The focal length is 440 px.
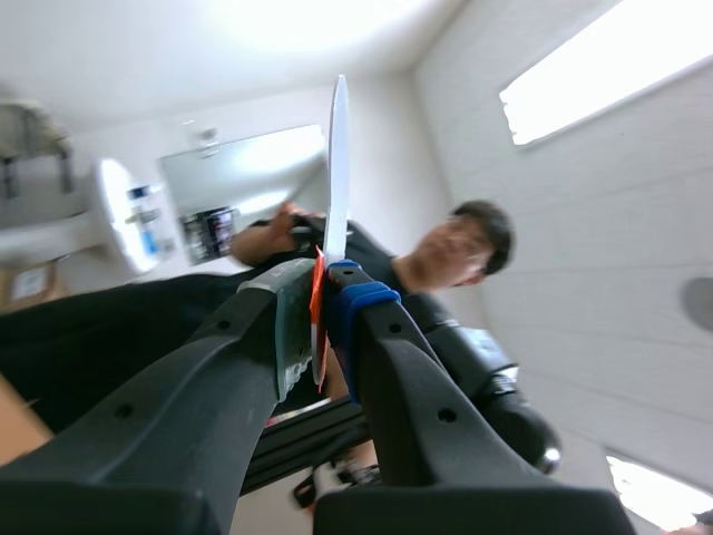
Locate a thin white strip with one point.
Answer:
(337, 167)

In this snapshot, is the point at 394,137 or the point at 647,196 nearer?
the point at 647,196

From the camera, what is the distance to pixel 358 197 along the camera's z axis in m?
2.554

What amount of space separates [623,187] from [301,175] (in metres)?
1.957

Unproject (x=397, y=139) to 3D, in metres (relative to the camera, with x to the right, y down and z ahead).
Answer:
(0.199, -0.742, 2.584)

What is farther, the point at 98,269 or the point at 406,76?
the point at 406,76

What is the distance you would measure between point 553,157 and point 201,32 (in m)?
1.486

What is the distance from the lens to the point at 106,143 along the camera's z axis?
221.7cm

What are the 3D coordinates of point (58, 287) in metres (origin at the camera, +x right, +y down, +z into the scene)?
(-1.387, 0.100, 1.957)

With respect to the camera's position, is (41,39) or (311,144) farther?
(311,144)

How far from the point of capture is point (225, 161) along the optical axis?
2.503 m

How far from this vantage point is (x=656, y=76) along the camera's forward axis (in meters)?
1.251

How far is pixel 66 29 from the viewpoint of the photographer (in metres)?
1.479

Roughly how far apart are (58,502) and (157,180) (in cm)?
255.4

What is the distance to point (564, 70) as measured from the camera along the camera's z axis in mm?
1548

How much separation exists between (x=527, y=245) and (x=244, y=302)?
216.4 centimetres

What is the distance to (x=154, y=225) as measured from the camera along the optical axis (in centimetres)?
231.5

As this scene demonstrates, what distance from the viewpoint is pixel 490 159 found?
2.145 m
